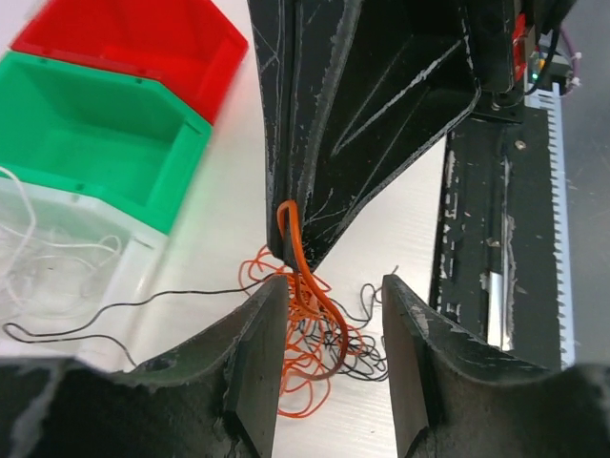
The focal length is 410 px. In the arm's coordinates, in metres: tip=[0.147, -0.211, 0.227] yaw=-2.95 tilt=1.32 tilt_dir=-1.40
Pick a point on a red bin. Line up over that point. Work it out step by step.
Red bin: pixel (171, 42)
Going straight down, the gripper lands at: (324, 362)
Gap right in the image ≈ -0.174 m
Gap up in the image ≈ 0.341 m
Image right, in the arm's axes = (cos(yaw), sin(yaw)) = (cos(-2.95), sin(-2.95)) = (-0.982, -0.190)
Image up, in the arm's axes = (-sin(yaw), cos(yaw)) = (0.190, -0.982)
Move = gap right × image right + gap up × image up = -0.174 × (-0.982, -0.190) + 0.341 × (0.190, -0.982) = (0.236, -0.302) m
Goal = tip + move = (0.147, -0.211) + (0.236, -0.302) = (0.383, -0.513) m
Length of the move = √(0.236² + (-0.302)²) = 0.383 m
Lined up to begin with (within 0.02 m)? 0.383 ≥ 0.02, so no
